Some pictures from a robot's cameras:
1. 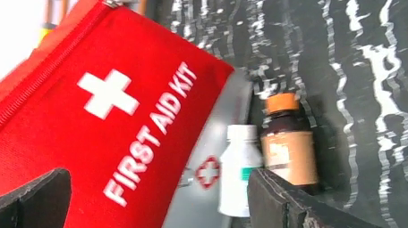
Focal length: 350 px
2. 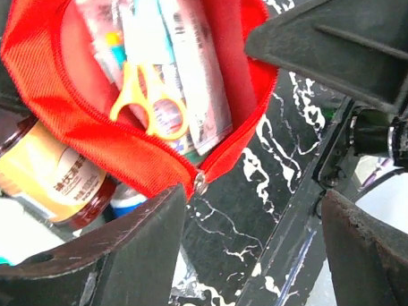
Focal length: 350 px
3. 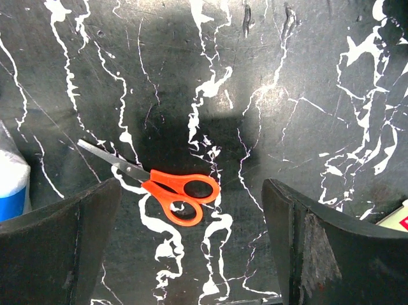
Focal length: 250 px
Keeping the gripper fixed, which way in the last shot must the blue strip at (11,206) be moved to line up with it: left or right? right
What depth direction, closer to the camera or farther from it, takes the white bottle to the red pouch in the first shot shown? closer
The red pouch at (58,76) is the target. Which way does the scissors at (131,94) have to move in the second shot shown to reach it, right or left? left
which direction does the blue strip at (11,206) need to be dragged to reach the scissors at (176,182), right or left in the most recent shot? right
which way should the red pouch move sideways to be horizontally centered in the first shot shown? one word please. right
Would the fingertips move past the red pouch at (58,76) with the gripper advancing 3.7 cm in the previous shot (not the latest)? no
